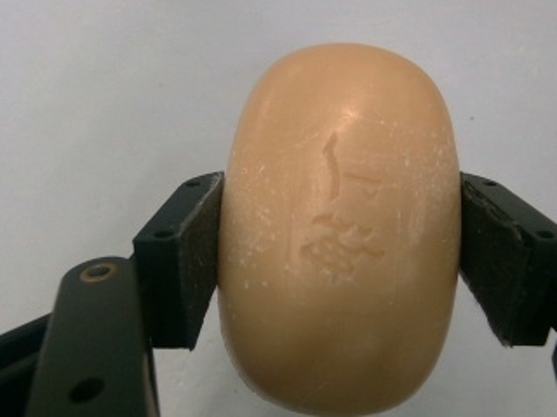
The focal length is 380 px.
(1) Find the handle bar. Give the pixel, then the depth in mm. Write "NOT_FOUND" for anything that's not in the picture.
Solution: NOT_FOUND
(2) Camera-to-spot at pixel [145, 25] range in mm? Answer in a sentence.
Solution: From the lens, the spot at pixel [145, 25] is about 185 mm away.
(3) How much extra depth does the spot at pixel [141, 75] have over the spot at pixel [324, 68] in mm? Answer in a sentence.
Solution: The camera's distance to the spot at pixel [141, 75] is greater than its distance to the spot at pixel [324, 68] by 90 mm.
